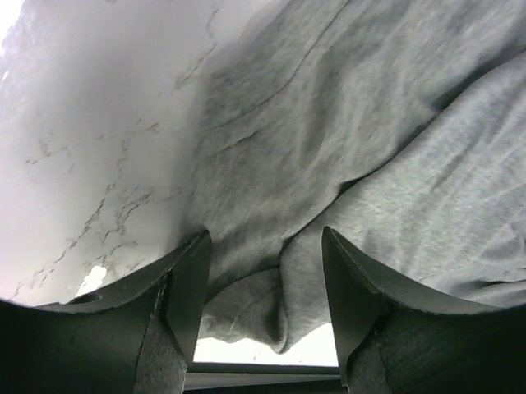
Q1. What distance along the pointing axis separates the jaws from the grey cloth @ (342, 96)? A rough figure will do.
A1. Approx. 4 cm

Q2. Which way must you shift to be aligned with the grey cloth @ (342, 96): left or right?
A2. Right

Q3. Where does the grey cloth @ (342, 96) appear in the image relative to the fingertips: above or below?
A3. Above

